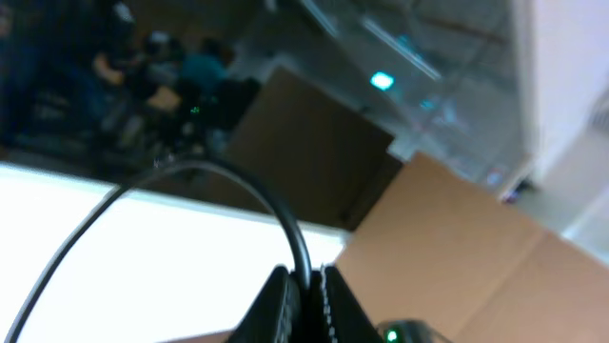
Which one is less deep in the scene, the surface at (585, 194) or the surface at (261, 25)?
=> The surface at (261, 25) is the nearer one.
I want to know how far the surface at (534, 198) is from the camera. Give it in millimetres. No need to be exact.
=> Around 2626 mm.
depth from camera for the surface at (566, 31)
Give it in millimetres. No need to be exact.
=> About 1188 mm from the camera.
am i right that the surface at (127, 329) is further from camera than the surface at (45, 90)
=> Yes.
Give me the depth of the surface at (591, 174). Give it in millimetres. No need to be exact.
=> Roughly 2445 mm.
